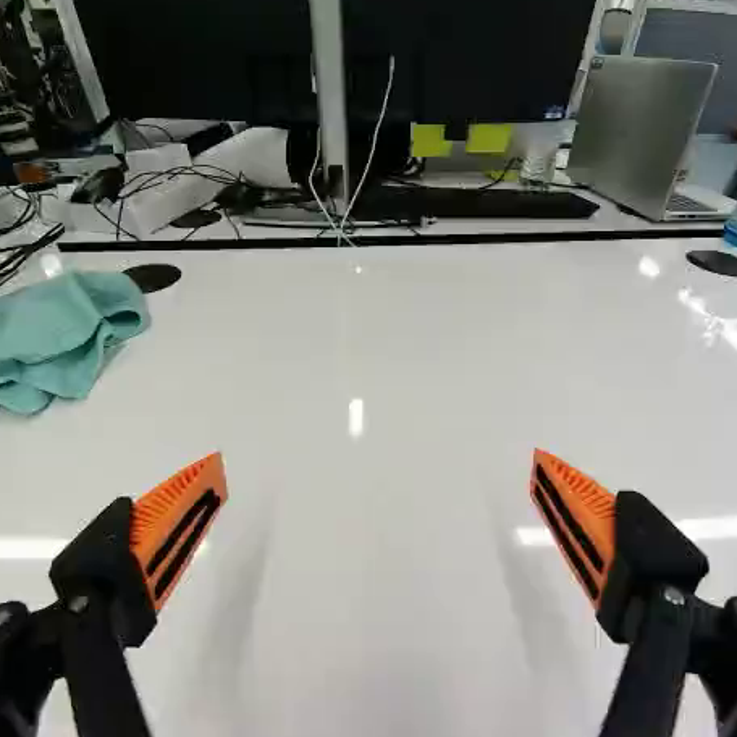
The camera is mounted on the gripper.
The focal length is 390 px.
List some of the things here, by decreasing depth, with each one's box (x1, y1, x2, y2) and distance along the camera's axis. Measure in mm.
yellow sticky note: [465, 124, 512, 154], 720 mm
black keyboard: [666, 192, 716, 213], 713 mm
yellow sticky note: [411, 123, 451, 158], 709 mm
black keyboard: [352, 186, 598, 221], 686 mm
silver laptop: [567, 57, 735, 221], 672 mm

